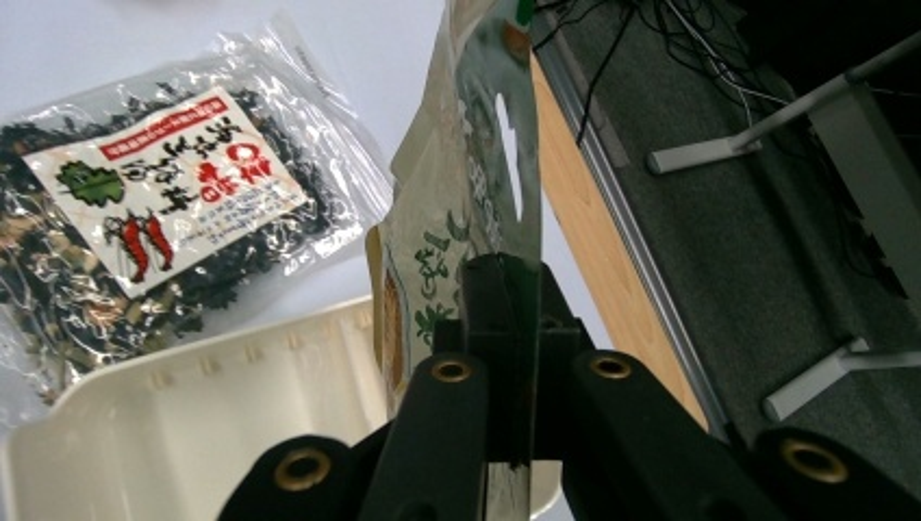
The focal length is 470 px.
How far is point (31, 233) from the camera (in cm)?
25.7
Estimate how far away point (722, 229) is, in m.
1.49
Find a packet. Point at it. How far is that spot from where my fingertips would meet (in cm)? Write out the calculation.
Where the fingertips would meet: pixel (497, 288), depth ≈ 11.2 cm
Packet: pixel (194, 179), depth ≈ 29.7 cm
Ahead = object depth - fingertip depth = 29.7 - 11.2 = 18.5 cm
Right of the fingertips ≈ -17.6 cm
Down from the fingertips ≈ -5.8 cm
Total distance = √(ahead² + right² + down²) = √(18.5² + (-17.6)² + (-5.8)²) = 26.2 cm
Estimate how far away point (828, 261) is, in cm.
163.3
